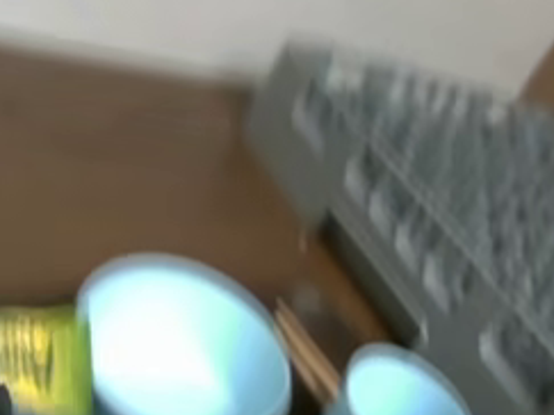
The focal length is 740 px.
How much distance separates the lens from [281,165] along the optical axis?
0.683 meters

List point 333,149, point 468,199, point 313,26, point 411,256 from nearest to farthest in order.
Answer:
point 411,256, point 333,149, point 468,199, point 313,26

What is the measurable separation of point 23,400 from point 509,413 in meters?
0.310

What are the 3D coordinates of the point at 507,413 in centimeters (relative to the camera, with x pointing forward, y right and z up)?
(49.2, 15.5, -13.8)

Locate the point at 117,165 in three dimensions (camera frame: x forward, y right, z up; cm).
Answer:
(59.8, -12.4, 3.4)

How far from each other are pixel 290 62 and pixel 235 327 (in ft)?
1.050

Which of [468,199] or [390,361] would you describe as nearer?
[390,361]

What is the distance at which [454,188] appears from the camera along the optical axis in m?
0.766

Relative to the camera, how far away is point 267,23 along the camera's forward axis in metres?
0.783

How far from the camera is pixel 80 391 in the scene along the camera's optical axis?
0.351m

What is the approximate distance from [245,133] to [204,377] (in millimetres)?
333

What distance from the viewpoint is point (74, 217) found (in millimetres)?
523

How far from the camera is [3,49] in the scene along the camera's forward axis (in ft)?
2.162

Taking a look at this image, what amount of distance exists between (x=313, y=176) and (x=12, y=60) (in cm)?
27.6

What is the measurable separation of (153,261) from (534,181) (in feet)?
1.661

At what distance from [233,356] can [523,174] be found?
521mm

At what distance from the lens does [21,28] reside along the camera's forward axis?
2.164 ft

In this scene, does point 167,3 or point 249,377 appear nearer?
point 249,377

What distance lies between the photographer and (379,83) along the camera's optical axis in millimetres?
781

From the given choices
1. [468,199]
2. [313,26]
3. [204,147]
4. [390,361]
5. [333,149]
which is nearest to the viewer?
[390,361]

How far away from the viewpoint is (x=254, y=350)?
17.30 inches

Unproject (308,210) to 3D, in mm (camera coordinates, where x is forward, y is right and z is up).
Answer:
(649, 29, -2)
